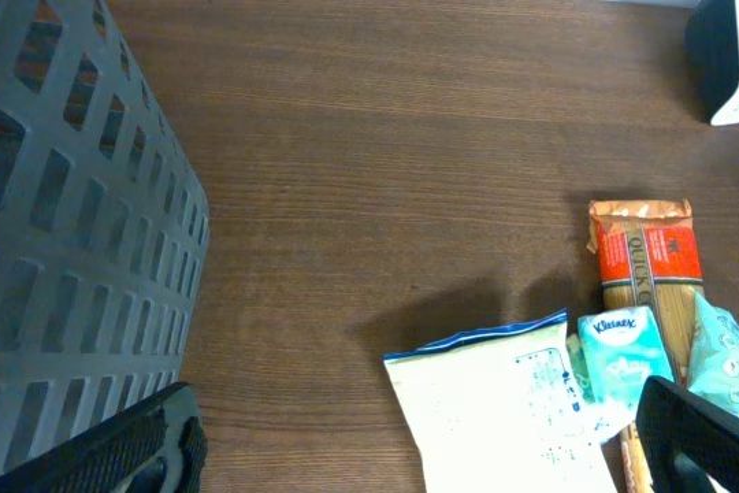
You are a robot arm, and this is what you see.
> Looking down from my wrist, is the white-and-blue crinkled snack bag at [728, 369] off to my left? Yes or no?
No
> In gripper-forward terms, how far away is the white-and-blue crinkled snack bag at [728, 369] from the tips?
Approximately 0.170 m.
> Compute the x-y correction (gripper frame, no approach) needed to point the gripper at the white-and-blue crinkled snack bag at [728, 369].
0.217 m to the right, then 0.140 m down.
